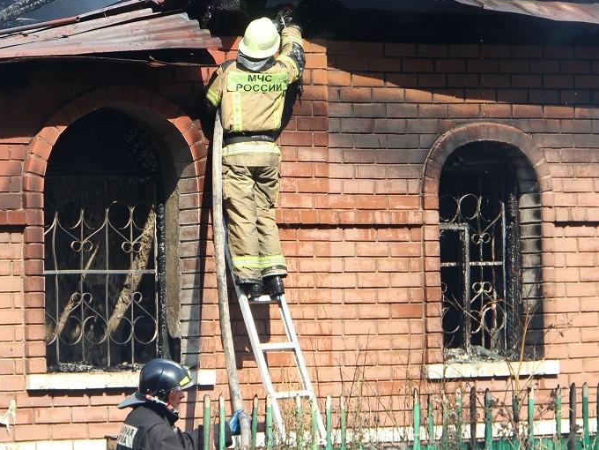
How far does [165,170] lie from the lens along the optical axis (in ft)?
57.1

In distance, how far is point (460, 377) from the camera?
17529 mm

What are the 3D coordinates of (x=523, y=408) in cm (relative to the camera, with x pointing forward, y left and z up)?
(1759, -158, -129)

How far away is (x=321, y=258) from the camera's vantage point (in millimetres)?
17121

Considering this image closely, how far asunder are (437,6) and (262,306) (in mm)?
2383

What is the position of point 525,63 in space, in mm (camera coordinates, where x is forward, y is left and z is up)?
(18153, -1646, 1178)

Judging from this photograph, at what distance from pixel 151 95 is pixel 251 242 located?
146 cm

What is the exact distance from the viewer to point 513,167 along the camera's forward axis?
60.4ft

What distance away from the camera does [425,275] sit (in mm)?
17592

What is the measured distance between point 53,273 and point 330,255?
1.92 metres

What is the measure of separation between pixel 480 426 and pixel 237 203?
2566 millimetres

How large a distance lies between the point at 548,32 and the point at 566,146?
86 cm

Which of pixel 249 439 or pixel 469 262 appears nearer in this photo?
pixel 249 439

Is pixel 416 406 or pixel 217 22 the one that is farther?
pixel 217 22

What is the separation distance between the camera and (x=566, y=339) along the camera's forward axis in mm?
18216

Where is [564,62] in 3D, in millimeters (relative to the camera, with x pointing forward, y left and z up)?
(18331, -1946, 1195)

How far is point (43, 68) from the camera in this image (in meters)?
16.4

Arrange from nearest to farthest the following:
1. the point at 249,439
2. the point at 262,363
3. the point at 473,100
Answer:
the point at 249,439 → the point at 262,363 → the point at 473,100

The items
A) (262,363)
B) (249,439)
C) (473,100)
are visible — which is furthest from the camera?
(473,100)

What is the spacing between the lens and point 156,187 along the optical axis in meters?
17.6

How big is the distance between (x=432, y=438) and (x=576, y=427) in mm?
1128

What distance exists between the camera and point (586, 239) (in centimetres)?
1837
